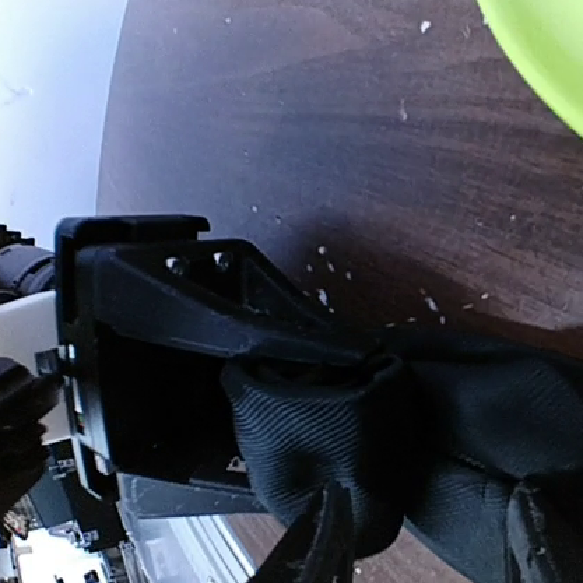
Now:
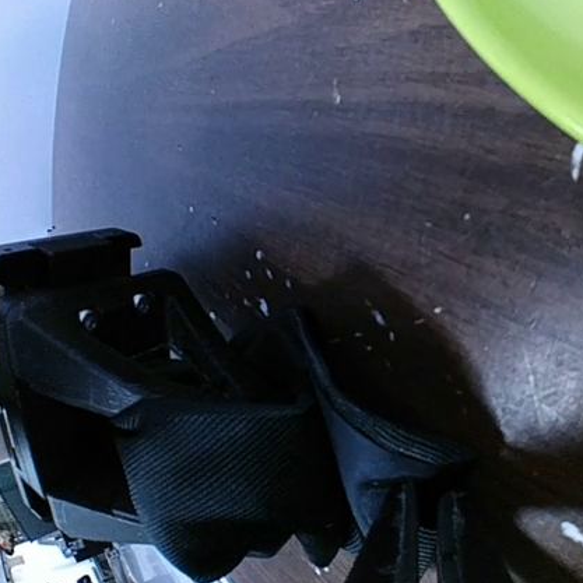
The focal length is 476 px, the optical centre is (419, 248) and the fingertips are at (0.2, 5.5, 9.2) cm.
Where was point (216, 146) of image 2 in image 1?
[283, 152]
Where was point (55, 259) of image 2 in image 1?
[137, 227]
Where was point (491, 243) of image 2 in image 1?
[532, 240]
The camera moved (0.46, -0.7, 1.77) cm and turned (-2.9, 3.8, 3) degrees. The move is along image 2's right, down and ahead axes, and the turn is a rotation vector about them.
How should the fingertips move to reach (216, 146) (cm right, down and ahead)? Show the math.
In image 1: (283, 152)
Lens distortion: too large to triangulate
Estimated depth ≈ 15.1 cm
Right of the camera ≈ -7.0 cm
Down from the camera ≈ -3.5 cm
From the fingertips = (right, down, depth) - fingertips = (-7.0, -3.5, 15.1) - (0.2, 5.5, 9.2) = (-7.2, -9.0, 5.9) cm
Between the fingers? no
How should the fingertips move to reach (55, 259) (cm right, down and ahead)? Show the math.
In image 1: (137, 227)
Lens distortion: too large to triangulate
Estimated depth ≈ 11.8 cm
Right of the camera ≈ -11.4 cm
Down from the camera ≈ 0.3 cm
From the fingertips = (right, down, depth) - fingertips = (-11.4, 0.3, 11.8) - (0.2, 5.5, 9.2) = (-11.6, -5.2, 2.6) cm
Between the fingers? no
